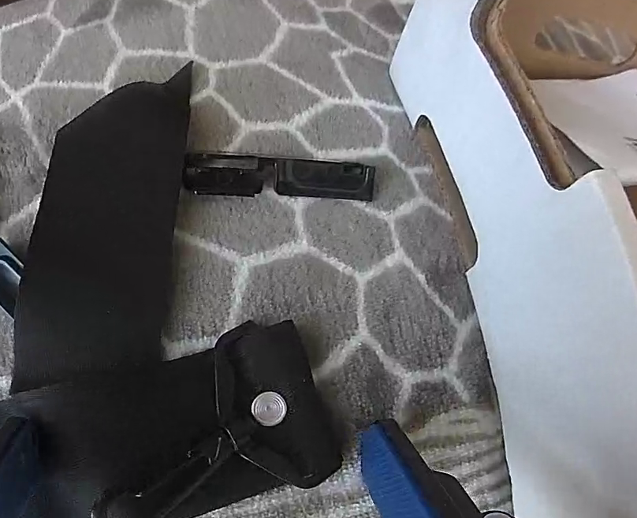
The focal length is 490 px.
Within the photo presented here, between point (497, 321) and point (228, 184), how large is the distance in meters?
0.084

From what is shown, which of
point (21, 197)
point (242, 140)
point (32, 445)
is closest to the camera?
point (32, 445)

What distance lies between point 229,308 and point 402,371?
0.050 m

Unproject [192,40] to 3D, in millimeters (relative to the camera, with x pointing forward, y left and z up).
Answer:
(155, 40, 78)

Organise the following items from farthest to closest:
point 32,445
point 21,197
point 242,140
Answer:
point 242,140 → point 21,197 → point 32,445

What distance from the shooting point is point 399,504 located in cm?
9.2

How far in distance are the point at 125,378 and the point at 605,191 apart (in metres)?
0.116

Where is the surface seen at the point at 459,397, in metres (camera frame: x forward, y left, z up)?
(0.130, -0.041, -0.037)

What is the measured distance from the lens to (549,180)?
0.329 feet

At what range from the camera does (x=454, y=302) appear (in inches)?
5.54

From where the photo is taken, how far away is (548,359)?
106 mm

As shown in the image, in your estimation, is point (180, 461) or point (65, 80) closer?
point (180, 461)

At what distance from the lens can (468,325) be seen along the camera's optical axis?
0.139m

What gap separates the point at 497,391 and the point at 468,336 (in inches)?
0.72

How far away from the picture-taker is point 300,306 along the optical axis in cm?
12.9

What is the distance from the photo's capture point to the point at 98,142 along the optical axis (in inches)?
4.89

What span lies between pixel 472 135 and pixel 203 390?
0.097 meters

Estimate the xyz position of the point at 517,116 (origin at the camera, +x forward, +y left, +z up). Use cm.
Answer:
(10.7, -4.9, 3.4)

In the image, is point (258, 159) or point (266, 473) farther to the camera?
point (258, 159)

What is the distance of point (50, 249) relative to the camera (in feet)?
0.371

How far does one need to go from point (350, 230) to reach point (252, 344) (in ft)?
0.146

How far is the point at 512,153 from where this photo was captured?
0.111 m

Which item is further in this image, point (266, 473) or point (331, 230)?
point (331, 230)
